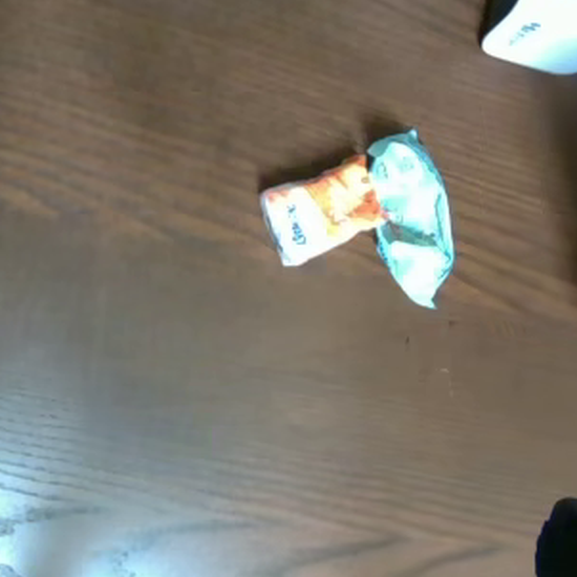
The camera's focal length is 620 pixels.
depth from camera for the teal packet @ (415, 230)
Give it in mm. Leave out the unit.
411
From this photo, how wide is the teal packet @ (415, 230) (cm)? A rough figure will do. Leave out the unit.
4
